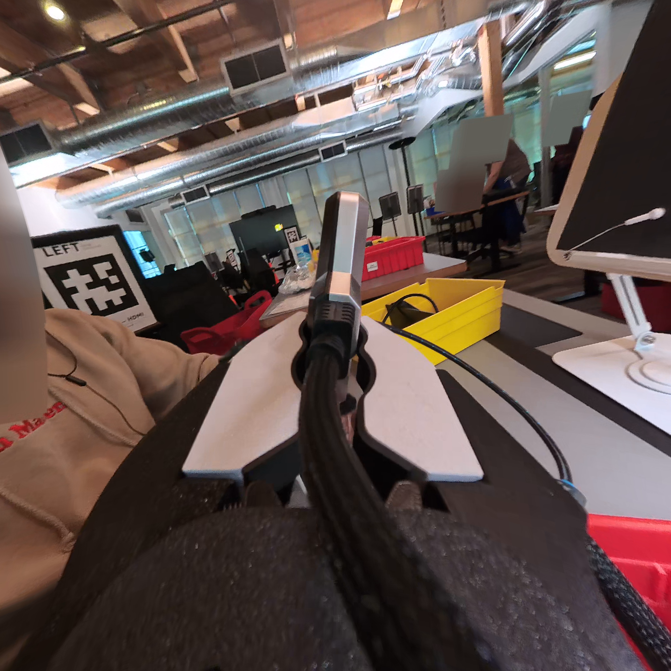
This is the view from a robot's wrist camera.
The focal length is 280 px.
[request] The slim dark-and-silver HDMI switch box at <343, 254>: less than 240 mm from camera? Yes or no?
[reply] Yes
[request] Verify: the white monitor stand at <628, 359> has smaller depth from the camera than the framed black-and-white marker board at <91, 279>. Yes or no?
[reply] Yes
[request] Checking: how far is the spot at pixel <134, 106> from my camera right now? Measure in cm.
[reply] The z-distance from the camera to the spot at pixel <134, 106> is 308.4 cm.
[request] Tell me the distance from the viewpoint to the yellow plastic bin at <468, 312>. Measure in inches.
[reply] Looking through the camera, the yellow plastic bin at <468, 312> is about 20.4 in away.
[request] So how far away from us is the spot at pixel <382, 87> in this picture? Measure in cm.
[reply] The camera is separated from the spot at pixel <382, 87> by 498.7 cm.
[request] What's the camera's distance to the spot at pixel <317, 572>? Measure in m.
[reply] The depth of the spot at pixel <317, 572> is 0.045 m.
